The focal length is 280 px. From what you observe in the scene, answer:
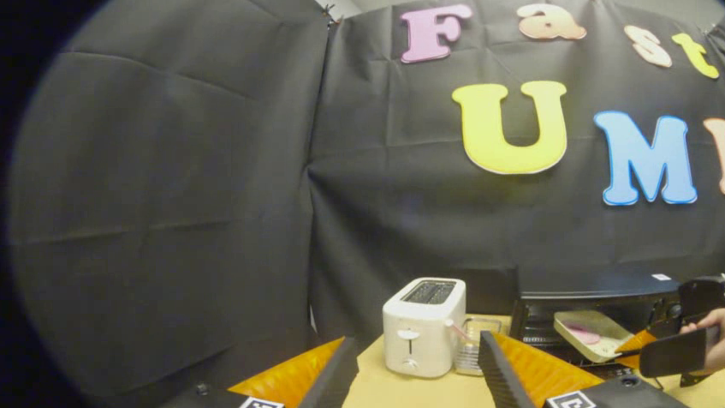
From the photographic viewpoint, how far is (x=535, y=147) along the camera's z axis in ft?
2.10

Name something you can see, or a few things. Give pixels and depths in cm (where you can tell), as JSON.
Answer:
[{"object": "dish", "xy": [588, 327]}, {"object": "small clear container", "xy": [471, 334]}, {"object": "white toaster", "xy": [423, 327], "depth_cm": 42.0}]

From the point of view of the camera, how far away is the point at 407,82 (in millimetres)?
872

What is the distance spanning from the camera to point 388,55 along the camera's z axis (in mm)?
926

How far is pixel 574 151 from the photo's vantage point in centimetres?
58.9

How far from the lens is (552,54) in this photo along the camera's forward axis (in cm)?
62.2

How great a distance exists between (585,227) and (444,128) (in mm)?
538

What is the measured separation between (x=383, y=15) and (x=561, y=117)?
913mm

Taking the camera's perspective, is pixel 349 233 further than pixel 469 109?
Yes

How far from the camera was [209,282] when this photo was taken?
0.57 m

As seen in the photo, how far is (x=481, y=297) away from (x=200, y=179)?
835 mm

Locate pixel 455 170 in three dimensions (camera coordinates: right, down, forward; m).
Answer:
(0.266, -0.114, 0.752)

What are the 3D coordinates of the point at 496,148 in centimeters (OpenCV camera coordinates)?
(37.5, -18.5, 69.7)

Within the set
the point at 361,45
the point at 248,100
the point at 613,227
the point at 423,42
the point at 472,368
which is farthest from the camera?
the point at 361,45

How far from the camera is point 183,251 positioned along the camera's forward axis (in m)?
0.53

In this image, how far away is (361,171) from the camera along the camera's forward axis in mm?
883

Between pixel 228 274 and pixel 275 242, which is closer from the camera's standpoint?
pixel 228 274

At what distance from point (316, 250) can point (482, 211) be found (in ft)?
1.85
